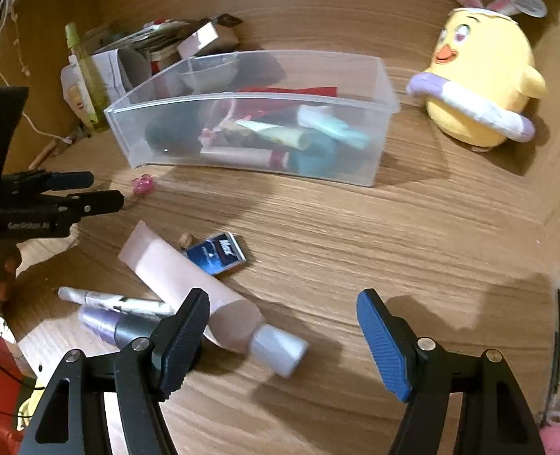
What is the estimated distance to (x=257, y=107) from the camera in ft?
0.53

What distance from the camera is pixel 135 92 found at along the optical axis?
8.30 inches

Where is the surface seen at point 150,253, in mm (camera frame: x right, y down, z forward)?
(-84, 17, 149)

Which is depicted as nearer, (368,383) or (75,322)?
(368,383)

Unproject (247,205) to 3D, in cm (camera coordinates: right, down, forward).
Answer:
(-2.5, -1.7, 19.2)

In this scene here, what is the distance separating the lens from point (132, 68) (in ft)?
0.91

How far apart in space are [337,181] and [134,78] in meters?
0.34

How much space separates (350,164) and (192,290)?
143 mm

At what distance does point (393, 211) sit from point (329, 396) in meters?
0.14

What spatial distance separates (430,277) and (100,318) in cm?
20.5

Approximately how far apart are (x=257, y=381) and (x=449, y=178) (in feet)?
0.75

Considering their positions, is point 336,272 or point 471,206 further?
point 471,206

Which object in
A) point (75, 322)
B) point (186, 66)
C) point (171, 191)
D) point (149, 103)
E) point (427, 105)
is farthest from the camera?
point (186, 66)

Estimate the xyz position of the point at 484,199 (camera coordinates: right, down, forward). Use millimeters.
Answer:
(191, -27, 179)

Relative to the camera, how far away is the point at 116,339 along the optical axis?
0.11 m

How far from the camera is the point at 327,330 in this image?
128mm

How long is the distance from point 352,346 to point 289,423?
0.05m

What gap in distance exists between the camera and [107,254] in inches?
6.79

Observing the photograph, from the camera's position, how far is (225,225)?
0.18 meters

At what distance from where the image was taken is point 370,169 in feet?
0.59

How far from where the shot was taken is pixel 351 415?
0.316 ft

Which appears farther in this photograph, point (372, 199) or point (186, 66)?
point (186, 66)

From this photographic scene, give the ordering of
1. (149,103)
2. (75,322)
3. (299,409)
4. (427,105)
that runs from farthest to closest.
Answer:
(427,105)
(149,103)
(75,322)
(299,409)
